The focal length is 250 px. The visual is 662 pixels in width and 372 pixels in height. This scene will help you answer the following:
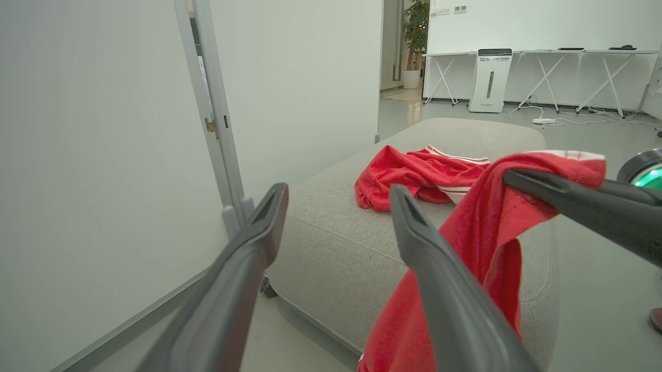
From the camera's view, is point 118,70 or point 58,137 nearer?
point 58,137

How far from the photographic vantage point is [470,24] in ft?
9.43

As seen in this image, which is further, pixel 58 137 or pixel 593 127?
pixel 593 127

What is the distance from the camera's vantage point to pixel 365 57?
1.21 m

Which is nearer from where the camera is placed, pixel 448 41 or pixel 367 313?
pixel 367 313

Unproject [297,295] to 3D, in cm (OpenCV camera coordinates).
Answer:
(-7.2, 25.1, 54.0)

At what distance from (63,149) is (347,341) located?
637mm

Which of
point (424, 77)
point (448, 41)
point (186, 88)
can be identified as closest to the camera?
point (186, 88)

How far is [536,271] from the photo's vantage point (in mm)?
346

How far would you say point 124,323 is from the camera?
575 millimetres

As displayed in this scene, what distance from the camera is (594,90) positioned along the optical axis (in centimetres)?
234.2

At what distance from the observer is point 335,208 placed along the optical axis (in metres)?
0.50

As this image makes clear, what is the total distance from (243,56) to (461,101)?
3506mm

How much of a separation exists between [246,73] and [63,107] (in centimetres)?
41.2

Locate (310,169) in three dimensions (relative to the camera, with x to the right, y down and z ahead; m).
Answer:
(-0.087, -0.034, 1.035)

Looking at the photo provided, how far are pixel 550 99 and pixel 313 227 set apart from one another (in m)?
3.33

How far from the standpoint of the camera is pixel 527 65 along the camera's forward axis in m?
2.66

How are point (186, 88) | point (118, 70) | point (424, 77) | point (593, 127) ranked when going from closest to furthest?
point (118, 70)
point (186, 88)
point (593, 127)
point (424, 77)

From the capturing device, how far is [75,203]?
46.5 cm

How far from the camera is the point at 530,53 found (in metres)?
2.59

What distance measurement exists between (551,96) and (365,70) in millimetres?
2601

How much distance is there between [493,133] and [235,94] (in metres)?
0.88

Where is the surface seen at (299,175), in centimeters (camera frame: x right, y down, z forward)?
(-12.3, -1.0, 98.7)
